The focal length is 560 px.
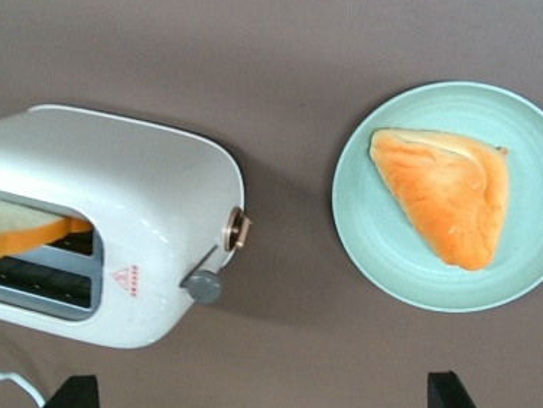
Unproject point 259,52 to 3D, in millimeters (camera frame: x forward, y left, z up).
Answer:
(473, 10, 130)

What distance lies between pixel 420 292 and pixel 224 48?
274 millimetres

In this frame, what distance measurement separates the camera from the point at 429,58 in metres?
0.439

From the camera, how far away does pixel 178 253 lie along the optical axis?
38.3 centimetres

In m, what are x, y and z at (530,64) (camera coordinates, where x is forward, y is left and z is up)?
(0.422, -0.204, 0.110)

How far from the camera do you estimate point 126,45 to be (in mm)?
500

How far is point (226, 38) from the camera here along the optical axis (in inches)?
18.74

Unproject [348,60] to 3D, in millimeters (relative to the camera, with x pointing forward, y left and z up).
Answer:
(456, -65, 120)

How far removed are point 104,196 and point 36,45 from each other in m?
0.234

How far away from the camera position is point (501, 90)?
420 millimetres

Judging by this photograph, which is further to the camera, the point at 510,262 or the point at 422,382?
the point at 422,382

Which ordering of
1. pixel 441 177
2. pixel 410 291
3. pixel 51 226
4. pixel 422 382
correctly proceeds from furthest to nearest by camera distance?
pixel 422 382 > pixel 410 291 > pixel 441 177 > pixel 51 226

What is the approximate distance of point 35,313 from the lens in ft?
1.358

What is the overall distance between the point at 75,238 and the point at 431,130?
28.8 cm

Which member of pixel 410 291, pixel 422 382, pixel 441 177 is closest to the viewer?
pixel 441 177

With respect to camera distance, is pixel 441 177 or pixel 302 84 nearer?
pixel 441 177

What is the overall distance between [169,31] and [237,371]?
1.123 ft

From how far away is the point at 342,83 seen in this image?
46.3cm

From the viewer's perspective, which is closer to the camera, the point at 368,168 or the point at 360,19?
the point at 360,19

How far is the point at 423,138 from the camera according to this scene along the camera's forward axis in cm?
43.9

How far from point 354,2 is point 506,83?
0.453 feet

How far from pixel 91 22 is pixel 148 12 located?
56mm

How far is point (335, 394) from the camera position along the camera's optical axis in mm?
565
